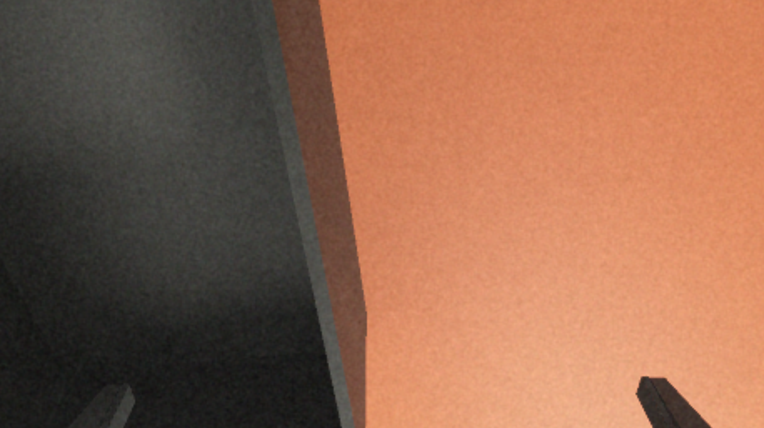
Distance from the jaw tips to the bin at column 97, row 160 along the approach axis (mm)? 46 millimetres.
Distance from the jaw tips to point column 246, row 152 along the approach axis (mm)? 46 millimetres.
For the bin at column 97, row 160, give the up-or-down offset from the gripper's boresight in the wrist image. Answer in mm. 32 millimetres up.
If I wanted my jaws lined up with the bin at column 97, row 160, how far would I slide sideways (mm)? 73 millimetres to the left.
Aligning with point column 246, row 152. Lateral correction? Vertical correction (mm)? 35 millimetres to the left; 34 millimetres up.
